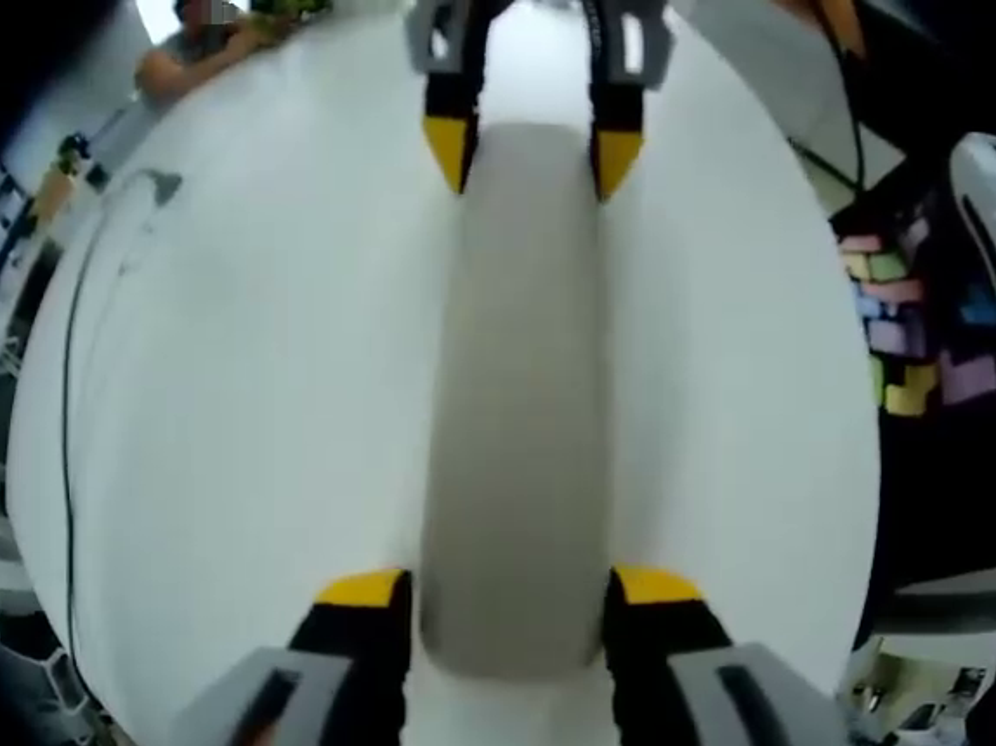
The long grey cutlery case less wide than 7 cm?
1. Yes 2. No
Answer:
1. Yes
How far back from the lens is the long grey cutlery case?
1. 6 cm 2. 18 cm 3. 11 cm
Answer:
3. 11 cm
